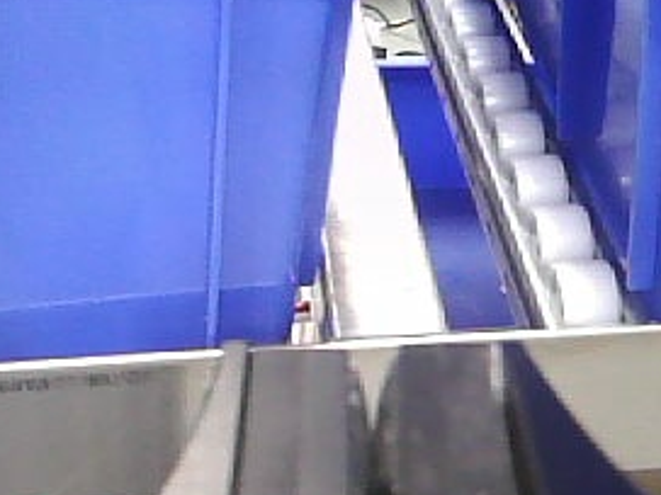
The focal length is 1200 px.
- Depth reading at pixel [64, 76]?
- 32.8cm
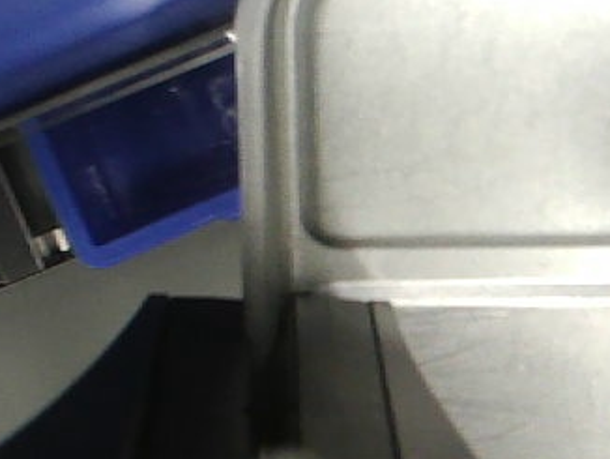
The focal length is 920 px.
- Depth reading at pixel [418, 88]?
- 11.7cm
